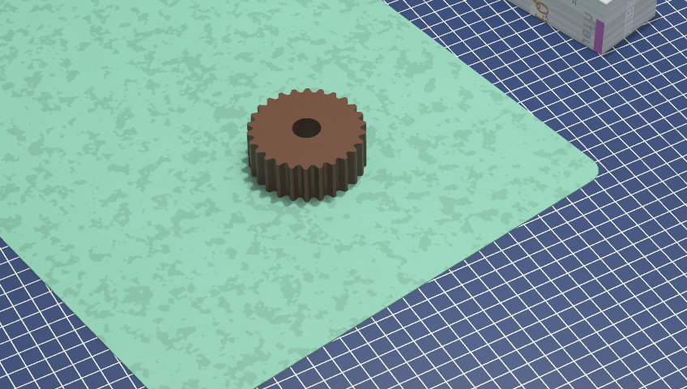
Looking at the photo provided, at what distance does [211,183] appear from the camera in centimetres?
105.0

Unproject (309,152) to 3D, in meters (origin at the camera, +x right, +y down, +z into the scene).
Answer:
(-0.017, -0.021, 1.032)

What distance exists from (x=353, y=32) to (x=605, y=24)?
0.455ft

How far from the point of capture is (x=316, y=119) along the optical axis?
1.050 m

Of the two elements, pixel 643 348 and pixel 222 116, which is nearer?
pixel 643 348

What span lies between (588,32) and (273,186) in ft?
0.663

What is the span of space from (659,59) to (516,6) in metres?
0.089

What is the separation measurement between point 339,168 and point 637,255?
0.508 ft

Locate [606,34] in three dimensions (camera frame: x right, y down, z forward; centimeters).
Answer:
(14.2, -8.7, 111.0)

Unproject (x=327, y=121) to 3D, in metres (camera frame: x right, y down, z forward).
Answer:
(-0.008, -0.037, 1.049)

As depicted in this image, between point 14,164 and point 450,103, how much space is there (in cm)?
23.1

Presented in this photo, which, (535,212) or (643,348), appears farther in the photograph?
(535,212)

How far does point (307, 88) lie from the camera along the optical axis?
42.00 inches

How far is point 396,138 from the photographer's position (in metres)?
1.072

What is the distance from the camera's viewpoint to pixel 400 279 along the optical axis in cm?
100.0

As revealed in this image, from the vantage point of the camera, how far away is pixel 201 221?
103.1 centimetres

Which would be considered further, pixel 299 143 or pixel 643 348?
pixel 299 143

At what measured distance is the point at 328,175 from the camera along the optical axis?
103.3 centimetres

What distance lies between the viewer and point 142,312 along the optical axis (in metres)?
0.987

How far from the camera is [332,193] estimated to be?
1.040m

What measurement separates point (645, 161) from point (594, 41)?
3.54 inches
